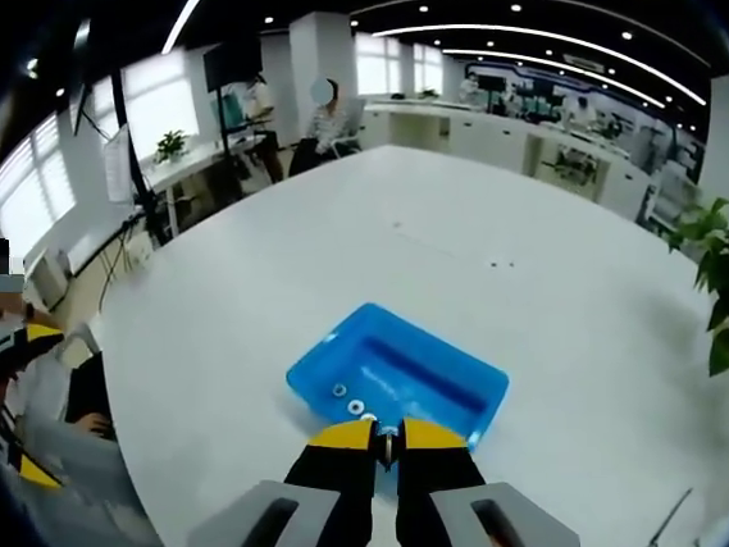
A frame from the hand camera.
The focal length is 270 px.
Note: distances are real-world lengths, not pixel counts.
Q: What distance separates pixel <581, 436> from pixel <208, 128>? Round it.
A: From pixel <581, 436> to pixel <208, 128> it is 4.68 m.
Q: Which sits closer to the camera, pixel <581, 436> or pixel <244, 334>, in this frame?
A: Comparing pixel <581, 436> with pixel <244, 334>, the nearer to the camera is pixel <581, 436>.
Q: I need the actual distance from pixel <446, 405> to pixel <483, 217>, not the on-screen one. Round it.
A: Straight-line distance, pixel <446, 405> to pixel <483, 217>: 0.42 m.
